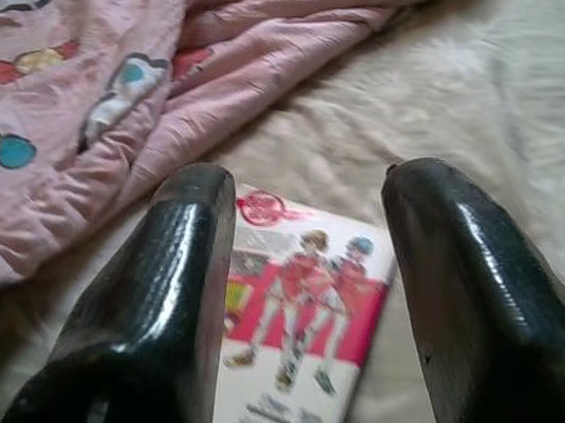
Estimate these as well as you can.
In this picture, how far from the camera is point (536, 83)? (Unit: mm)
Approx. 532 mm
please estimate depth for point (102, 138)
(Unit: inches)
Approx. 16.9 in
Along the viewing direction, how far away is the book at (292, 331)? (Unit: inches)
Approx. 13.4 in
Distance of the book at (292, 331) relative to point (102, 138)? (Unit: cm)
Approx. 23.3 cm
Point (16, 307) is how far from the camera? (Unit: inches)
Approx. 15.1 in
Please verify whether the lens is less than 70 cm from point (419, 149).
Yes
